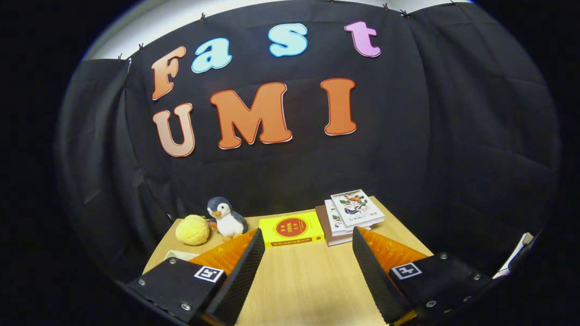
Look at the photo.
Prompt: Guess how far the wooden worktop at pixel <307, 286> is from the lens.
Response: 15.5in

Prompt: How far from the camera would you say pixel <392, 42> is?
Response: 23.9in

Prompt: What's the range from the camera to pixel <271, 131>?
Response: 30.9in

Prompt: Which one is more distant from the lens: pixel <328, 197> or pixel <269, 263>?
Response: pixel <328, 197>

